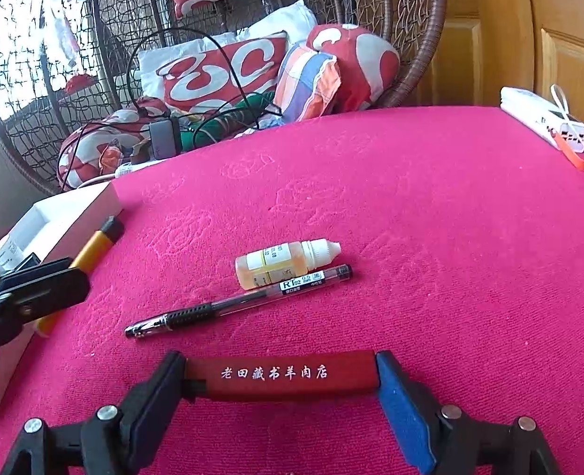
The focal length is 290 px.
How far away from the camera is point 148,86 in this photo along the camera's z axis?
0.717m

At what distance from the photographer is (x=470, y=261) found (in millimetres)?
150

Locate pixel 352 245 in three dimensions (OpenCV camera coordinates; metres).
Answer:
(0.038, 0.004, 0.182)

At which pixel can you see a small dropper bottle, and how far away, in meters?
[283,261], 0.160 meters

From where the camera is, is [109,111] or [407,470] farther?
[109,111]

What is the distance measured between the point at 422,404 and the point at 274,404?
0.070 m

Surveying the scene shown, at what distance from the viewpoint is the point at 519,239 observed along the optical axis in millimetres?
153

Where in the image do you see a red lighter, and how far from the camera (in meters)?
(283, 373), 0.101 meters

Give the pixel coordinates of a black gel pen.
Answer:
[235,302]

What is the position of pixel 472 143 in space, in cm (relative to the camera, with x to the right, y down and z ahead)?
(19.4, -10.7, 25.7)

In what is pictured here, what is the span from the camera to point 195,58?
0.680 meters

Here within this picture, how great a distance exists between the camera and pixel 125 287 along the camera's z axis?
0.655 ft

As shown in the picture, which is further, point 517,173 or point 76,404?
point 517,173

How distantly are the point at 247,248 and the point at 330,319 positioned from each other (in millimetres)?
84

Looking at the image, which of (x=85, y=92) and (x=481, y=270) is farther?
(x=85, y=92)

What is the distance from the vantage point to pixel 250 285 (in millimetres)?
161

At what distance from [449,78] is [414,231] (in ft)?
1.934

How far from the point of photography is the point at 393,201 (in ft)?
0.680

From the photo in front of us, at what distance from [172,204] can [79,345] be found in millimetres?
168

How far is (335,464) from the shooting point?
0.291 feet
